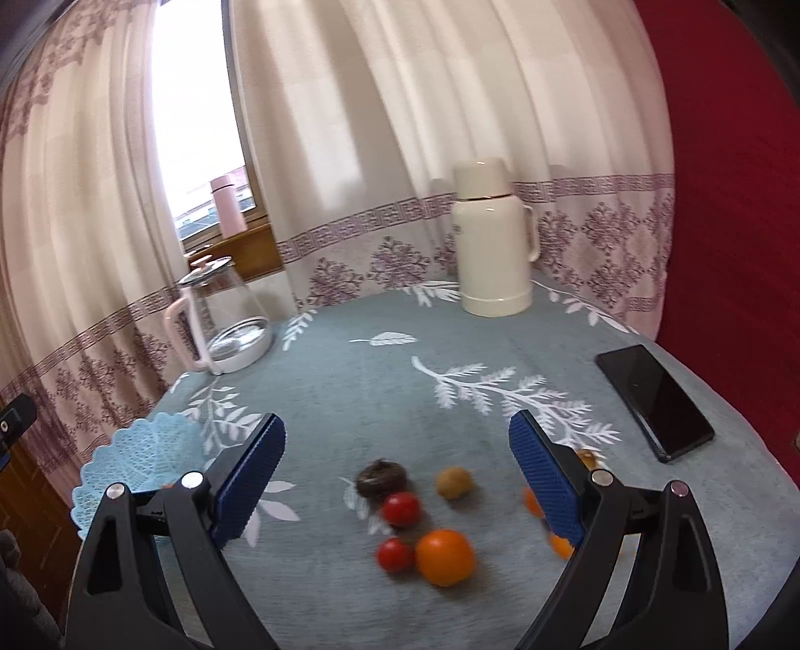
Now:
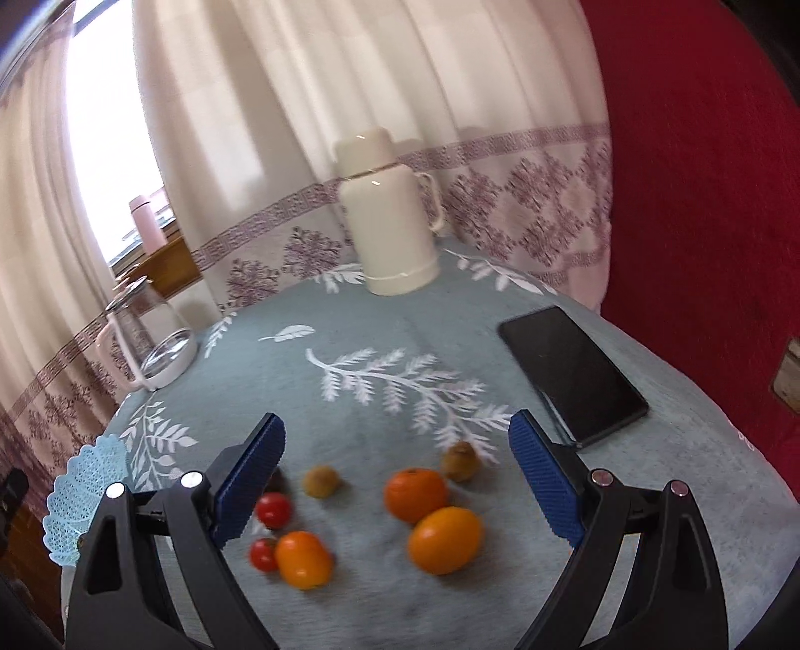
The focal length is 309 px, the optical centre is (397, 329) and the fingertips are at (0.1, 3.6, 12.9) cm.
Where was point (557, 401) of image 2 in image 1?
[649, 423]
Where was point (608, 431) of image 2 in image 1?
[686, 449]
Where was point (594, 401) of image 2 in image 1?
[675, 424]
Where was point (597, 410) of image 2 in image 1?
[678, 431]
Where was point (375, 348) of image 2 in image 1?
[485, 363]
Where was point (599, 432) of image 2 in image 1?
[679, 449]
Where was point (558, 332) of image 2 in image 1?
[644, 366]
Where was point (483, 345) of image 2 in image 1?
[584, 372]
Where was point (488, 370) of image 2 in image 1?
[591, 393]
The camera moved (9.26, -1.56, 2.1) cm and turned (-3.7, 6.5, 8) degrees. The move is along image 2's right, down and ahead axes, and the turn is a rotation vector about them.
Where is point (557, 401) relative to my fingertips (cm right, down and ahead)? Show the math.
In image 1: (649, 423)
Lens distortion: too large to triangulate
Estimated depth ≈ 21.1 cm
Right of the camera ≈ 12.3 cm
Down from the camera ≈ 5.5 cm
Offset = (right, down, depth) - fingertips = (12.3, 5.5, 21.1) - (0.1, 3.6, 12.9) = (12.2, 1.9, 8.2) cm
Would closing now pinch that exact spot? no
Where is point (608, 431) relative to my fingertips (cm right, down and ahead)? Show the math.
In image 1: (686, 449)
Lens distortion: too large to triangulate
Estimated depth ≈ 17.3 cm
Right of the camera ≈ 15.0 cm
Down from the camera ≈ 7.2 cm
Offset = (right, down, depth) - fingertips = (15.0, 7.2, 17.3) - (0.1, 3.6, 12.9) = (14.9, 3.6, 4.4) cm
Would closing now pinch that exact spot? no
